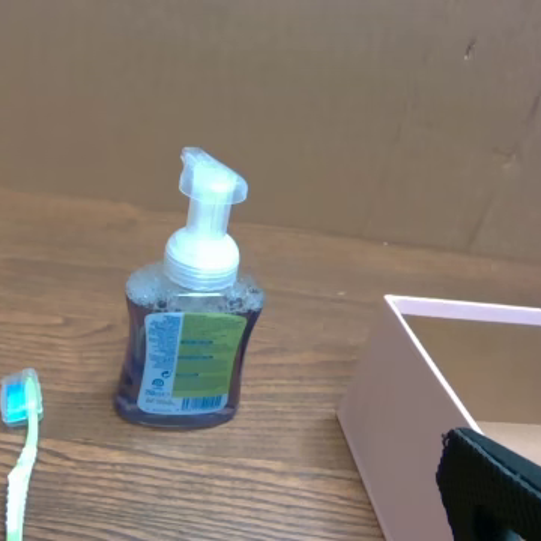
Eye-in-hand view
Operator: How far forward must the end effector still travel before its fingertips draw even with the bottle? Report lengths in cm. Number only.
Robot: 15.9
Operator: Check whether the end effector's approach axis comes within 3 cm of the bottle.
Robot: no
